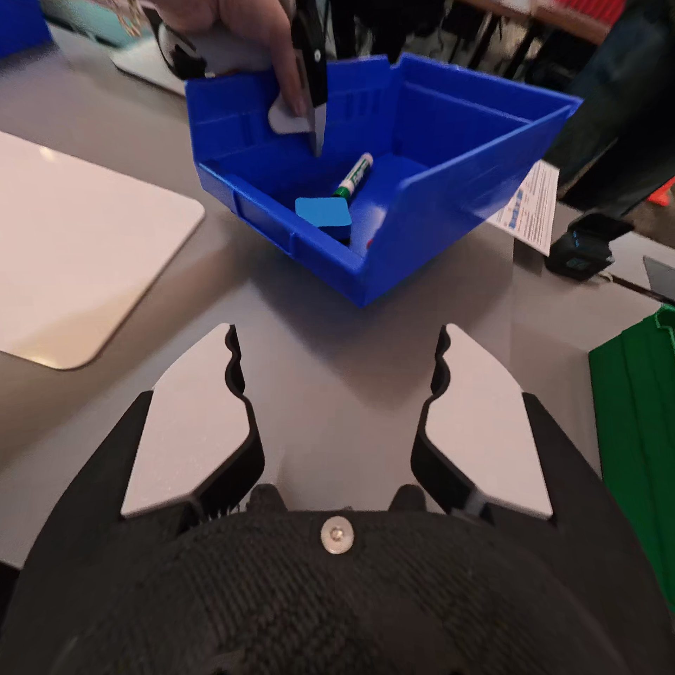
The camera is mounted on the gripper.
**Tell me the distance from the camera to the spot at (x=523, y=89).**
The distance between the camera and the spot at (x=523, y=89) comes out to 28 centimetres.

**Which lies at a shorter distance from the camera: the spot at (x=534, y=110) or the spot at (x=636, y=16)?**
Depth-wise, of the spot at (x=534, y=110) and the spot at (x=636, y=16), the nearer is the spot at (x=534, y=110).

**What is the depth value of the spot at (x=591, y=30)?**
The estimated depth of the spot at (x=591, y=30) from the camera is 104 centimetres.

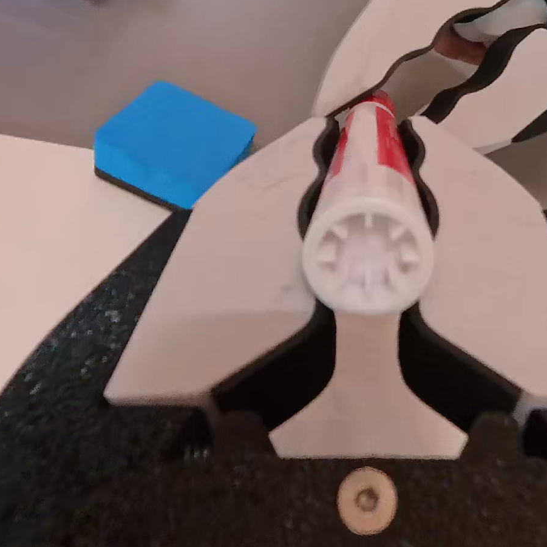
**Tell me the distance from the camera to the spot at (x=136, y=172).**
The distance between the camera and the spot at (x=136, y=172) comes out to 20 centimetres.

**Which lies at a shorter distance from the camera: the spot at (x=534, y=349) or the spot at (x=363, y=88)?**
Depth-wise, of the spot at (x=534, y=349) and the spot at (x=363, y=88), the nearer is the spot at (x=534, y=349).

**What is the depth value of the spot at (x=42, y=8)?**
The estimated depth of the spot at (x=42, y=8) from the camera is 25 centimetres.

